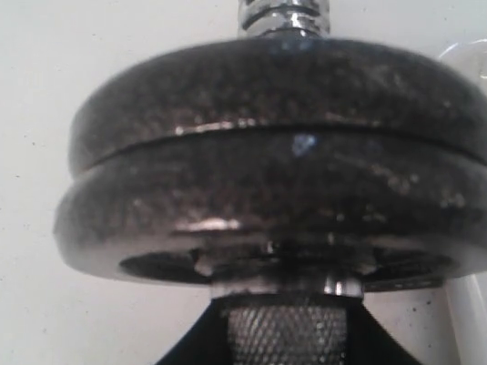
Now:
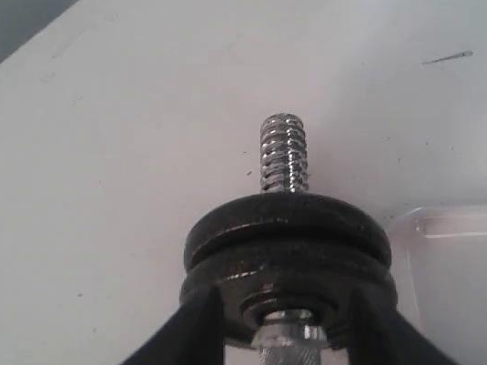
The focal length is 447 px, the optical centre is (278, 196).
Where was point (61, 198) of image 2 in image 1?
out of view
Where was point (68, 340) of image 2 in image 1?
out of view
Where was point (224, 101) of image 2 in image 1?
out of view
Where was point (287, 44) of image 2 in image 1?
out of view
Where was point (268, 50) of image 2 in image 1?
out of view
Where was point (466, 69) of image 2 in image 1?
out of view
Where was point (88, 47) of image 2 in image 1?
out of view
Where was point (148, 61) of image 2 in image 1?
out of view
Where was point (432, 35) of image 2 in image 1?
out of view
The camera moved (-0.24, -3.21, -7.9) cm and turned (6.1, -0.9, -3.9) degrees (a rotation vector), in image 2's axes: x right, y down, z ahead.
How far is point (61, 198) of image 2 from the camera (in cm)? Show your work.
In image 1: out of view, so can't triangulate
Depth ≈ 28.9 cm
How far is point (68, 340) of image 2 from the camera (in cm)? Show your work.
In image 1: out of view, so can't triangulate
Depth ≈ 24.6 cm
